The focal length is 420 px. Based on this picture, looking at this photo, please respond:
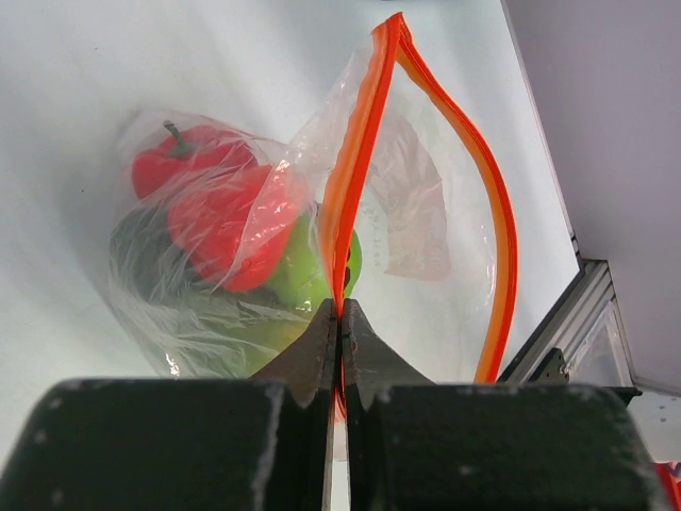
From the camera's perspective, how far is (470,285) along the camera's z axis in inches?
20.74

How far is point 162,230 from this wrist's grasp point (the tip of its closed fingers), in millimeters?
187

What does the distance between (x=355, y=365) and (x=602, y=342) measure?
811 mm

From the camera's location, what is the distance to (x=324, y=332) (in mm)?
110

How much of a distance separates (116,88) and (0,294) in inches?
6.05

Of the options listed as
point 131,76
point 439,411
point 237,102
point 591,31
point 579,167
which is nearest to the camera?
point 439,411

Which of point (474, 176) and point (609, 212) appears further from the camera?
point (609, 212)

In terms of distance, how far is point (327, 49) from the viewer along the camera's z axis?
390 millimetres

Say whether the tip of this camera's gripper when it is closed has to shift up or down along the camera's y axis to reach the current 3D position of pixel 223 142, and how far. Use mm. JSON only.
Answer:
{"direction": "up", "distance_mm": 108}

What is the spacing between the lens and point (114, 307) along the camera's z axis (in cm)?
29.0

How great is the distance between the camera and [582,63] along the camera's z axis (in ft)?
1.931

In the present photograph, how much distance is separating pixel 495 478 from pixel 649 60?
2.292ft

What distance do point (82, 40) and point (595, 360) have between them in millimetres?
831

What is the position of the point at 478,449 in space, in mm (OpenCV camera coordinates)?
(10, 14, 31)

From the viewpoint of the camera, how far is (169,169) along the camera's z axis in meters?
0.300

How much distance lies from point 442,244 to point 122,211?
33.9 cm

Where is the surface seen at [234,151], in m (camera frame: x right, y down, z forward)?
(-0.084, -0.082, 0.317)

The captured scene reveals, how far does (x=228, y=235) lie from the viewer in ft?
0.877

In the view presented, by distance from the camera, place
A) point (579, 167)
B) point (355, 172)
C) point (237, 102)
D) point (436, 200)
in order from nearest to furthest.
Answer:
point (355, 172)
point (237, 102)
point (436, 200)
point (579, 167)

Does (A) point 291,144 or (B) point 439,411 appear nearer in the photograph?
(B) point 439,411

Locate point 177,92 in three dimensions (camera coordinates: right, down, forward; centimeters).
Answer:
(-12.6, -12.6, 31.1)

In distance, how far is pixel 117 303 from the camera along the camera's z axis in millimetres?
291

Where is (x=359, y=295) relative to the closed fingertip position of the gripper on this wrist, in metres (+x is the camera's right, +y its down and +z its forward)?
(0.017, 0.019, 0.272)

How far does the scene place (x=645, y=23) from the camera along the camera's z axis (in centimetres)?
52.3

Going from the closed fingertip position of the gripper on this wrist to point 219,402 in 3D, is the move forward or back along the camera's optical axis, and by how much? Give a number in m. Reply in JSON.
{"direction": "back", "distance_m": 0.116}

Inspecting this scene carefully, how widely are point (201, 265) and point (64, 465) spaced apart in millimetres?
252

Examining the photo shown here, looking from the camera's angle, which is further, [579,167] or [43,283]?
[579,167]
